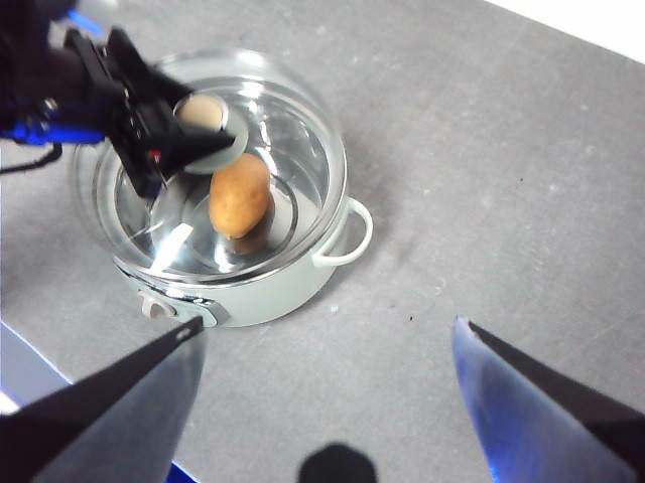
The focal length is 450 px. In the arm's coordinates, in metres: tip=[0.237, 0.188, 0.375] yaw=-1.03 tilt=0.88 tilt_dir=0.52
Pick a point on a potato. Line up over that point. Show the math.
Potato: at (240, 196)
Spot straight below the gripper: (314, 443)
Error right in the picture ≈ -0.080 m
Error up in the picture ≈ 0.213 m
Picture right, in the arm's axes = (cos(yaw), sin(yaw)) = (cos(-1.03), sin(-1.03)) = (0.515, -0.857)
Picture up, in the arm's axes = (-sin(yaw), cos(yaw)) = (0.857, 0.515)
Move = error right × picture right + error up × picture up = -0.080 × (0.515, -0.857) + 0.213 × (0.857, 0.515) = (0.141, 0.178) m
Target = tip + move = (0.237, 0.188) + (0.141, 0.178) = (0.378, 0.366) m
Length of the move = √(0.141² + 0.178²) = 0.227 m
Lined up before the move (within 0.02 m)? 0.227 ≥ 0.02, so no
